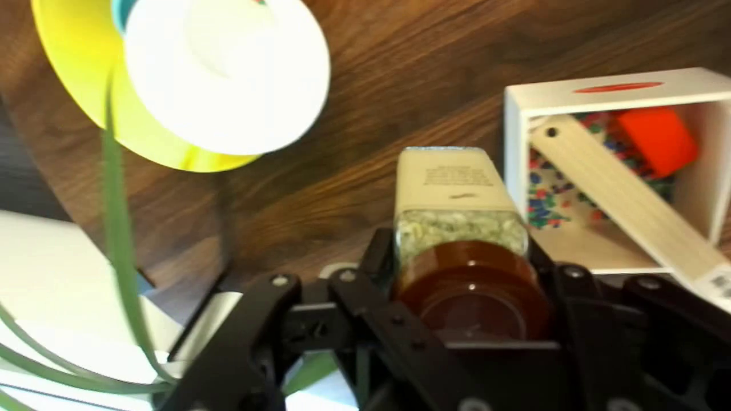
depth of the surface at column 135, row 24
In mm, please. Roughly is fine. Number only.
178
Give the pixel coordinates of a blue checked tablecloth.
Not in frame
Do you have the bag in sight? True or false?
False
